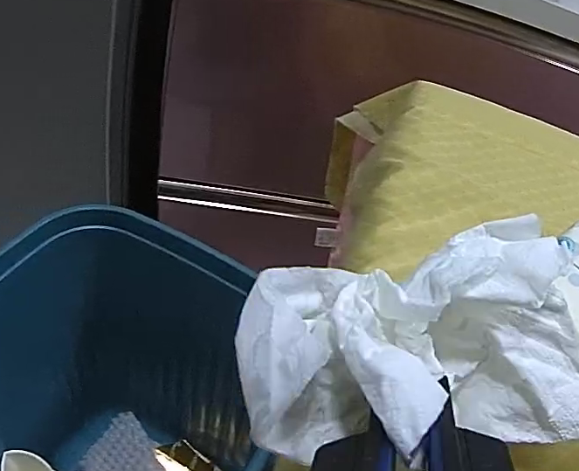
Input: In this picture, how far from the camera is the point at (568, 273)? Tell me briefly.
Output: Roughly 0.148 m from the viewpoint.
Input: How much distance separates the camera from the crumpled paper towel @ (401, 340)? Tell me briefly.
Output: Around 0.120 m.
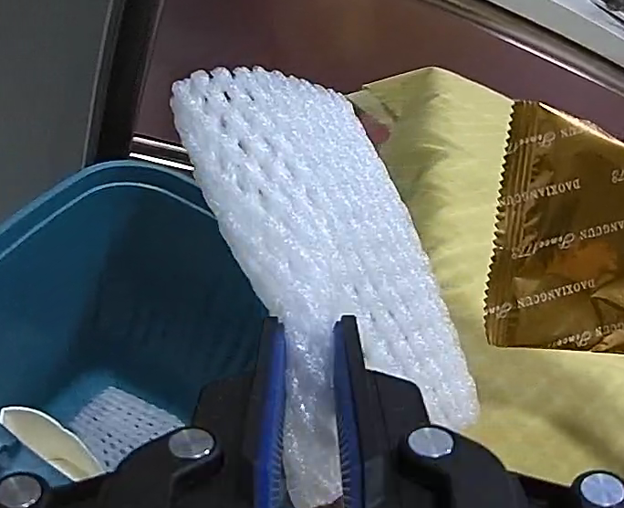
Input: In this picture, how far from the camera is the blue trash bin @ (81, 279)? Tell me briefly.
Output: Roughly 0.347 m from the viewpoint.
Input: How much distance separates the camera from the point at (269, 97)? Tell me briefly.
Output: Around 0.158 m.
